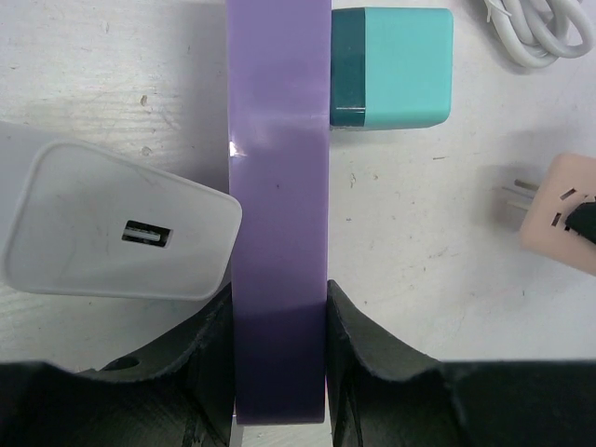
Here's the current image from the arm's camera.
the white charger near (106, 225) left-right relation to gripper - Left.
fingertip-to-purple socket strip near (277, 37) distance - 90 millimeters.
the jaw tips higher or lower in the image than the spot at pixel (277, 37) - Lower.
